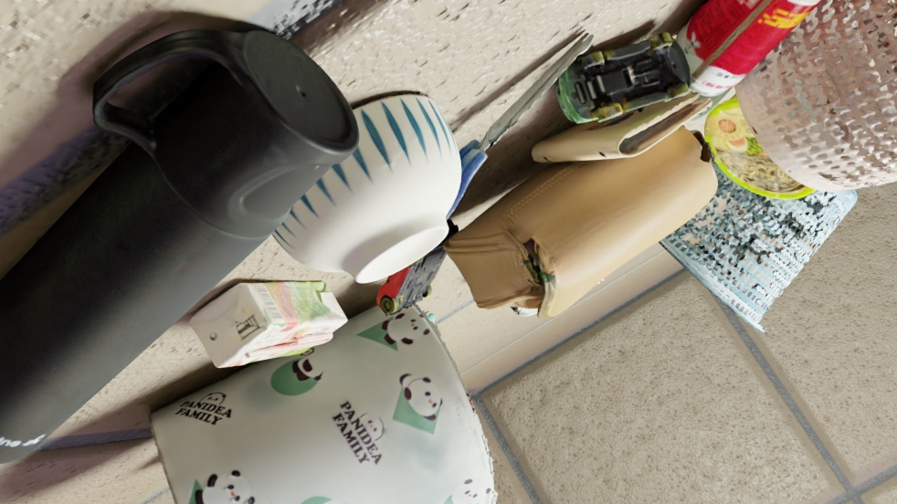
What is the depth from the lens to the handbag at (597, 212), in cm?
64.8
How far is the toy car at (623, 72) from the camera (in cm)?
53.5
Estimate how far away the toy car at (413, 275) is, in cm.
70.5
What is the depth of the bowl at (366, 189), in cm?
46.2
